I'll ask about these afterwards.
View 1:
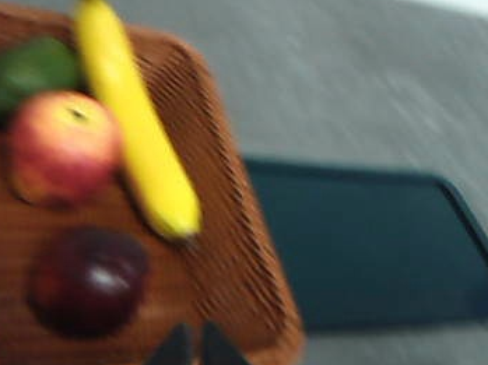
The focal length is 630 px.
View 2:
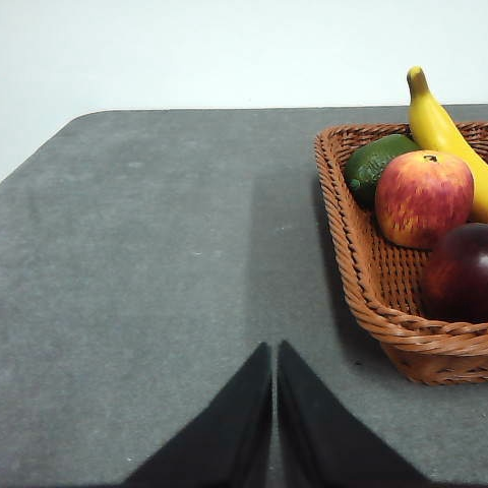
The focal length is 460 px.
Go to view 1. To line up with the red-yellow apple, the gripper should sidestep left.
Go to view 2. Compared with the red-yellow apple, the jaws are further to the left in the image.
